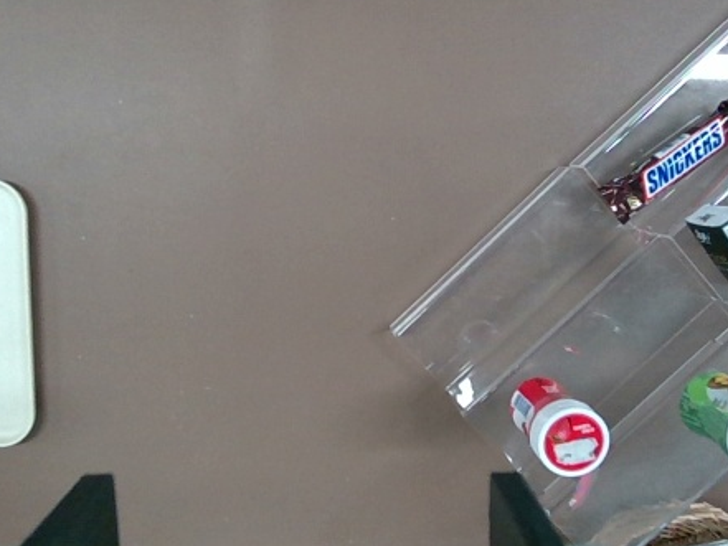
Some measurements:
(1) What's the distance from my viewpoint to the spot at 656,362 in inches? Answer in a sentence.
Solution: The distance from the camera to the spot at 656,362 is 24.4 inches.
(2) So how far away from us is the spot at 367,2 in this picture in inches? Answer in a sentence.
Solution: Looking through the camera, the spot at 367,2 is about 22.9 inches away.
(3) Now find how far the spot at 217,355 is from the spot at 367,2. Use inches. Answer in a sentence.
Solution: The real-world distance between the spot at 367,2 and the spot at 217,355 is approximately 13.9 inches.
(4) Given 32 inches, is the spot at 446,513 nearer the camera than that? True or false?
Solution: true
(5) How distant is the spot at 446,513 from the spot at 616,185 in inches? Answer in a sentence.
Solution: A straight line from the spot at 616,185 to the spot at 446,513 would be 13.6 inches long.
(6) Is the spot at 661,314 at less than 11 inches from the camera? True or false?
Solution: false
